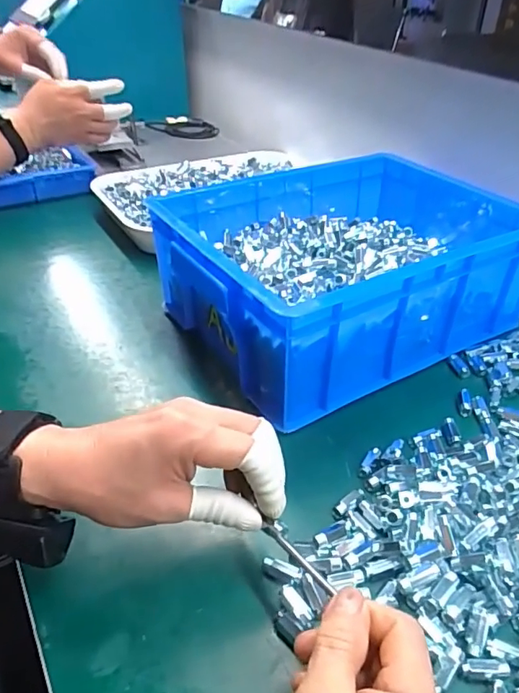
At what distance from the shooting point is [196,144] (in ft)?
3.65

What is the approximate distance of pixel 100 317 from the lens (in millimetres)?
616

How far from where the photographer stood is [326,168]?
0.65 metres

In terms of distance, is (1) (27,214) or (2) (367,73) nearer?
(2) (367,73)

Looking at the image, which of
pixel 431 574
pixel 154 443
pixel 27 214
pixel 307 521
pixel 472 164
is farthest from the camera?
pixel 27 214

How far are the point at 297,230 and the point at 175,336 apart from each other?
6.99 inches

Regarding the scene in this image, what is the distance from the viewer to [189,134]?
1107mm

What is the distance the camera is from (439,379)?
50.7 centimetres

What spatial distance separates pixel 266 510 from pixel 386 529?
0.344ft

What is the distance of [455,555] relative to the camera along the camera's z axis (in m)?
0.33

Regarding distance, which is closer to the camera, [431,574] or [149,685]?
[149,685]

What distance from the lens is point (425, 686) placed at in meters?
0.22

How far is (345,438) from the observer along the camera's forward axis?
442mm

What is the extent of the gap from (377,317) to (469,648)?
0.26m

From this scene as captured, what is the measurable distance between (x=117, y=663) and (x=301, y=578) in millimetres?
121

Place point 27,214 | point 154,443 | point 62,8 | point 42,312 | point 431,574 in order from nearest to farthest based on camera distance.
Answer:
point 154,443
point 431,574
point 42,312
point 27,214
point 62,8

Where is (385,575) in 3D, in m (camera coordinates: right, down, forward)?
(0.084, 0.153, 0.331)

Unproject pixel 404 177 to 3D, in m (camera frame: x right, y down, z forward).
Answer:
(0.181, -0.209, 0.654)

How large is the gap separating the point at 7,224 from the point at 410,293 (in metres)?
0.62

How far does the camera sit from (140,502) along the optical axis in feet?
0.95

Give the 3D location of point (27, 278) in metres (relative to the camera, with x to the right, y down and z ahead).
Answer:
(-0.291, -0.084, 0.676)

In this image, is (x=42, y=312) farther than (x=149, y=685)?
Yes

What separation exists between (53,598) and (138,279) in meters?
0.42
